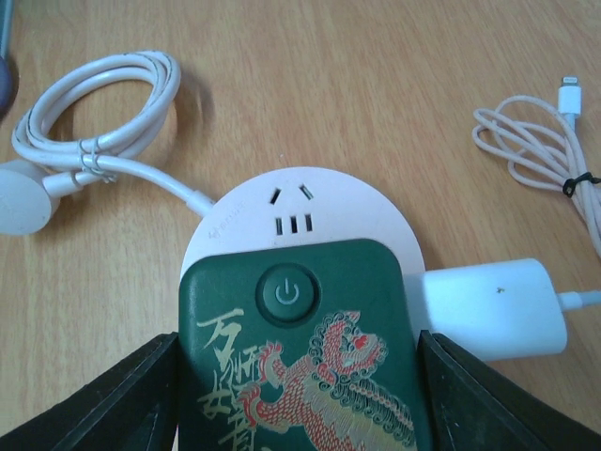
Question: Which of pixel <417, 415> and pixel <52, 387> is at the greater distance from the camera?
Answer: Pixel <52, 387>.

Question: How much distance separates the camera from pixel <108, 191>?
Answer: 8.2 in.

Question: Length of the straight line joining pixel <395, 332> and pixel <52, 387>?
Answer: 6.9 in.

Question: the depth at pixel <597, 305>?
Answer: 6.3 in.

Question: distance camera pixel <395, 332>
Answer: 3.3 in.

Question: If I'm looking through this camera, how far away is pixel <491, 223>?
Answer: 7.0 in.

